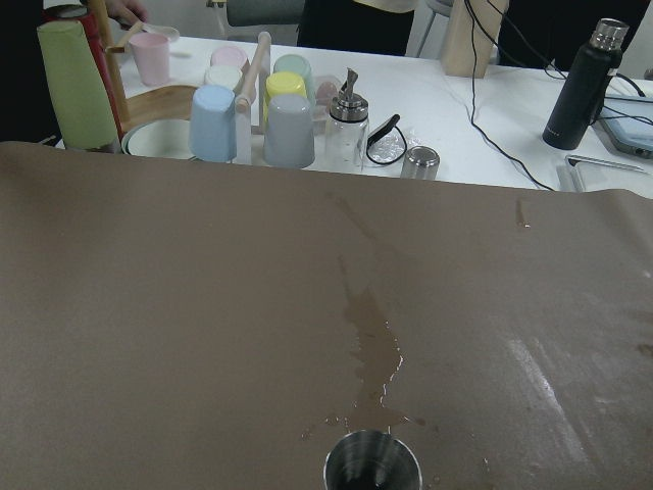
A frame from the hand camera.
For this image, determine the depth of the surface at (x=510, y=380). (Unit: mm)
Somewhere near 408 millimeters.

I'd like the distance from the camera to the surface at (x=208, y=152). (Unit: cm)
Close to 65 centimeters.

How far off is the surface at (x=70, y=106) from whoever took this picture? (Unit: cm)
Close to 61 centimeters.

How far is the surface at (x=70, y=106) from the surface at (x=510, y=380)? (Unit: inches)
It's about 24 inches.

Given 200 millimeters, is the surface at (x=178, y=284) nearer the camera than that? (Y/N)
N

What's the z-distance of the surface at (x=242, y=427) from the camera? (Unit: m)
0.36 meters, roughly.

